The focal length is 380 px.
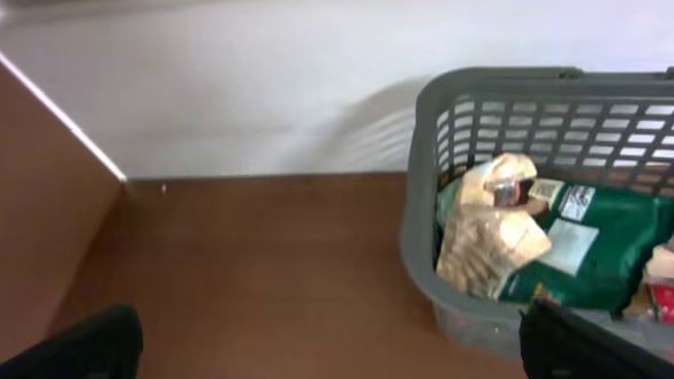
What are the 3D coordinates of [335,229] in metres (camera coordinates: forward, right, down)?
(0.674, -0.002, 0.073)

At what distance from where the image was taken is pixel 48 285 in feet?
2.16

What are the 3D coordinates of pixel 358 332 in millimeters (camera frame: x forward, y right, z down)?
(560, 33, 215)

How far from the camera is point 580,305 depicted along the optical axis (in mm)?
385

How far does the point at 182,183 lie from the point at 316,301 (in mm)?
407

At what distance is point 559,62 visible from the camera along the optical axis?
0.51 metres

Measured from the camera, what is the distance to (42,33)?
0.56 m

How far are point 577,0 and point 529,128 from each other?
6.22 inches

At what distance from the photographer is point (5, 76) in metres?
0.59

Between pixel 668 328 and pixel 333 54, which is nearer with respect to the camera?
pixel 668 328

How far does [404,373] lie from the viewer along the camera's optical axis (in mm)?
517

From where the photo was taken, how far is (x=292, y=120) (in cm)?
64.8

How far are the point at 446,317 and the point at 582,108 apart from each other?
29.7cm

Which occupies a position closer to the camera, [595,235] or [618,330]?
[618,330]

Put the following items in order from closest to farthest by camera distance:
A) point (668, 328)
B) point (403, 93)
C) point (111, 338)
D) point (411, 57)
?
point (111, 338), point (668, 328), point (411, 57), point (403, 93)

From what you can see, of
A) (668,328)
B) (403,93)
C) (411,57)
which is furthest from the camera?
(403,93)

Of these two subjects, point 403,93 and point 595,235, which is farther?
point 403,93

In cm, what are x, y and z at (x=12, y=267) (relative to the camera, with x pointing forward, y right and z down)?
(59.9, -52.2, 12.6)

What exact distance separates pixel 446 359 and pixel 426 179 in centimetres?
29.7

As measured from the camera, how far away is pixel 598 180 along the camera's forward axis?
1.709 feet

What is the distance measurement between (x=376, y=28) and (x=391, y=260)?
35.8 cm

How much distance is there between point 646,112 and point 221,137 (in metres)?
0.64

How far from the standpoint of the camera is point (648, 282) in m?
0.42
